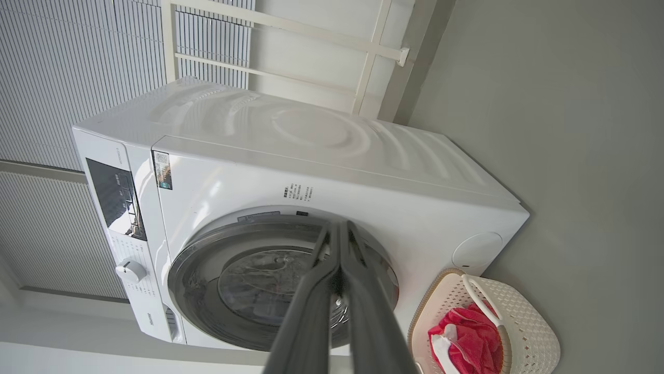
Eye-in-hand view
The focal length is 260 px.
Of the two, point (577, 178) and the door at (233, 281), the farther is the door at (233, 281).
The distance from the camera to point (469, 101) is 73 cm.
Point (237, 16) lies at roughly 99 cm from the camera.
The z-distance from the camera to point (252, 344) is 61 cm.
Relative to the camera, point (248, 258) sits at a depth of 49 cm.
